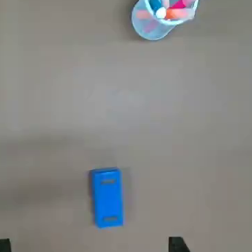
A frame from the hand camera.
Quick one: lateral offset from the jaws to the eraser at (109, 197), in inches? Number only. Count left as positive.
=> -0.4
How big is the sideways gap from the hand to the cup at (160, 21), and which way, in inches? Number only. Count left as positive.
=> -3.7
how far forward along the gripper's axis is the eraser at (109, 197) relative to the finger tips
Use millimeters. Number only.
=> 338
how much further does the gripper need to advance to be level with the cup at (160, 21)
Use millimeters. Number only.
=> 300
